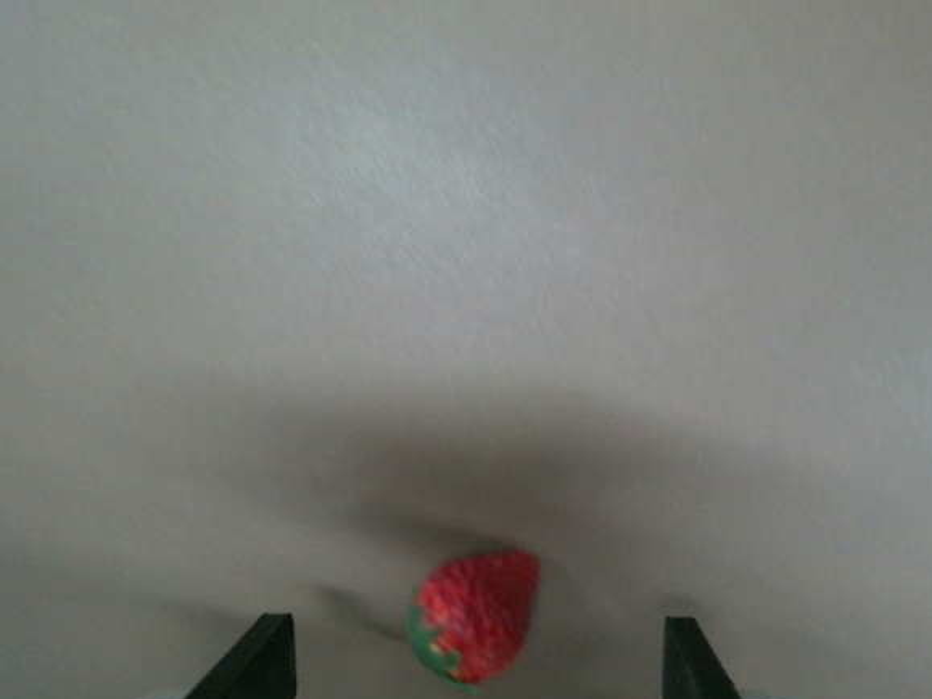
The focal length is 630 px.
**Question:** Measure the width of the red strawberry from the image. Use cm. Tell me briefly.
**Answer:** Around 3.1 centimeters across.

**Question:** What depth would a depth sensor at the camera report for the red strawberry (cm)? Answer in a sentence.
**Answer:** That's 15.6 centimeters.

